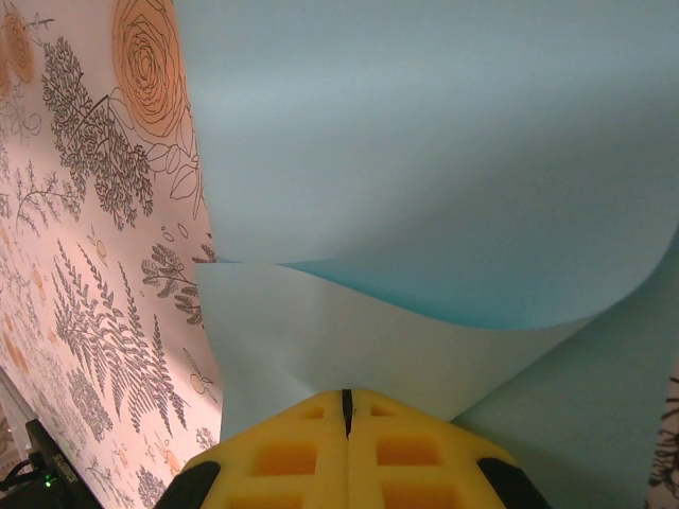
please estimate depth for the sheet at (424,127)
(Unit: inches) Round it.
3
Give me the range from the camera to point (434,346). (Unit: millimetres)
76
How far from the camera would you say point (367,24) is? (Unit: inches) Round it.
3
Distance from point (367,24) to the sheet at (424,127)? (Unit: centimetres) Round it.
2
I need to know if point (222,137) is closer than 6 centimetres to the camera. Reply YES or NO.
NO.
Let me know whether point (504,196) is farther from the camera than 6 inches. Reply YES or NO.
NO.
